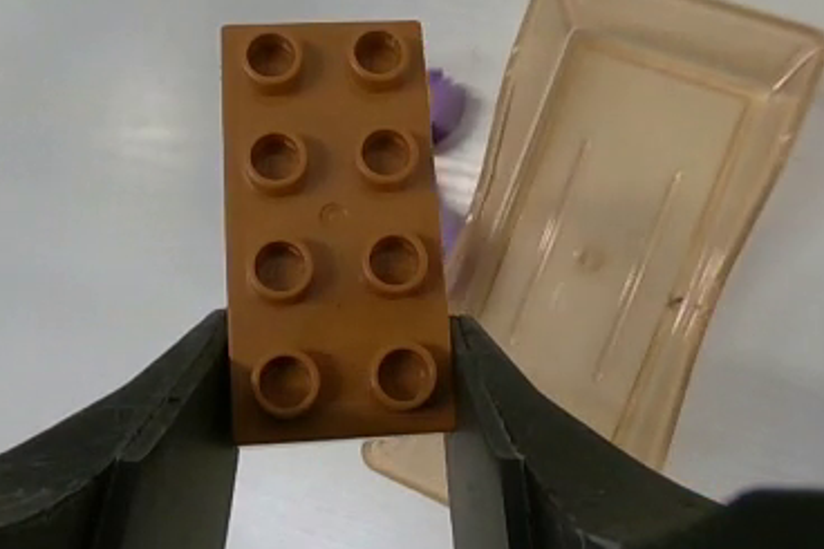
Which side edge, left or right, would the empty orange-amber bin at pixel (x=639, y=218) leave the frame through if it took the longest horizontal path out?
Left
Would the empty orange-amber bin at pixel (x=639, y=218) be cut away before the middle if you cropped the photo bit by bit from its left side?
No
